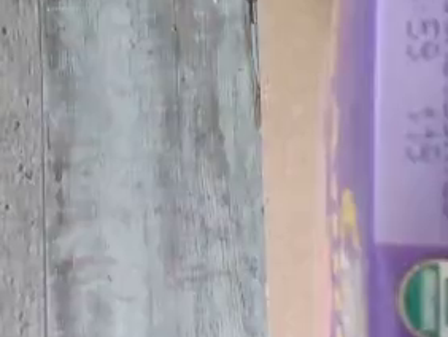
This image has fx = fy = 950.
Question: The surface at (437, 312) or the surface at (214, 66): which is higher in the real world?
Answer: The surface at (437, 312).

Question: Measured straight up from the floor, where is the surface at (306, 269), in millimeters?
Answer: Approx. 72 mm.

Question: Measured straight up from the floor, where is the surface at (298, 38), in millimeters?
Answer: Approx. 74 mm.

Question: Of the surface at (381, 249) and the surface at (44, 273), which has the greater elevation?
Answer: The surface at (381, 249).

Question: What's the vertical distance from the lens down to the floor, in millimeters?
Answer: Approx. 391 mm.

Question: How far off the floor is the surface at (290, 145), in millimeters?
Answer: Approx. 73 mm.

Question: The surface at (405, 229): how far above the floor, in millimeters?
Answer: Approx. 273 mm.

